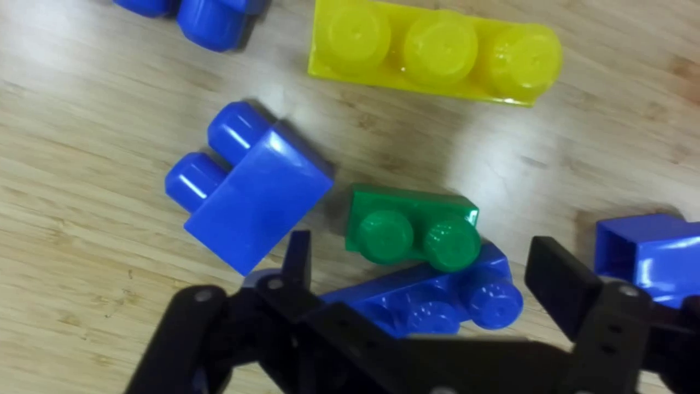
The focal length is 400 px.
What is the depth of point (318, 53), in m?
0.144
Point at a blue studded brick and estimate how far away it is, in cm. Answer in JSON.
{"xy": [437, 301], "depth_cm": 19.2}
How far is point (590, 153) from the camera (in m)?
0.209
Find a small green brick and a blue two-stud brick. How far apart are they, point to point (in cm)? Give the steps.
Small green brick: pixel (410, 219), depth ≈ 19.1 cm
Blue two-stud brick: pixel (262, 202), depth ≈ 17.7 cm
Difference in the image plane ≈ 6.8 cm
Depth difference = 19.1 - 17.7 = 1.4 cm
Total distance = √(difference in the image plane² + depth difference²) = √(6.8² + 1.4²) = 6.9 cm
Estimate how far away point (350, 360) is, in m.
0.080
